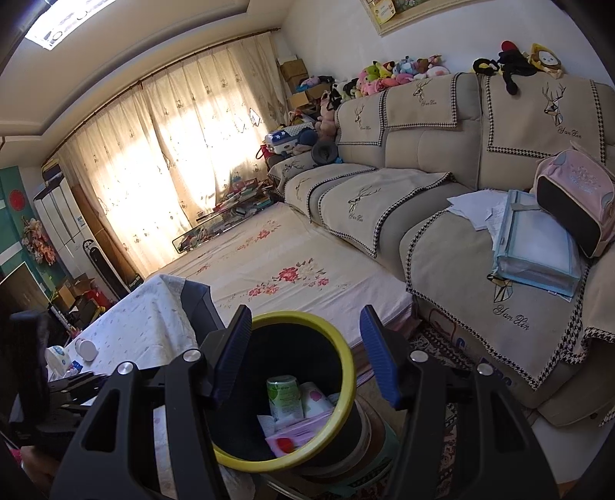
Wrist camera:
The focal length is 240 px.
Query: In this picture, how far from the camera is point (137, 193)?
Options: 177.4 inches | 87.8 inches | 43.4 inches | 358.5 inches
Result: 87.8 inches
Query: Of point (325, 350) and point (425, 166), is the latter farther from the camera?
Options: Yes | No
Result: Yes
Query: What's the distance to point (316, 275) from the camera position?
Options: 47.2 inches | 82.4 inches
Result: 47.2 inches
